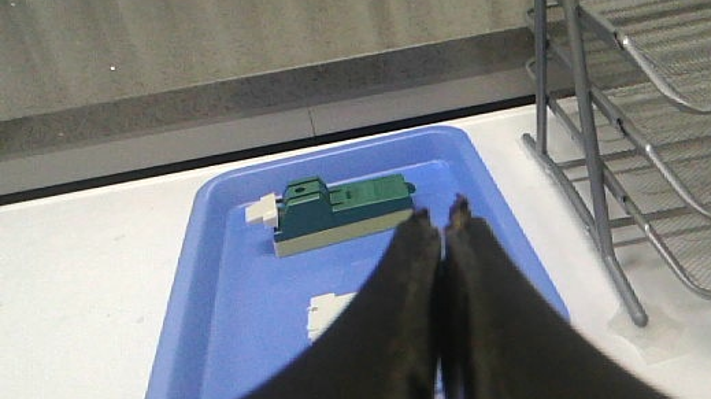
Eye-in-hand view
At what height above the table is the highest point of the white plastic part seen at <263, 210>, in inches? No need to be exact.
2 in.
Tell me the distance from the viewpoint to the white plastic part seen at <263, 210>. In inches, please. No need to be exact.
22 in.
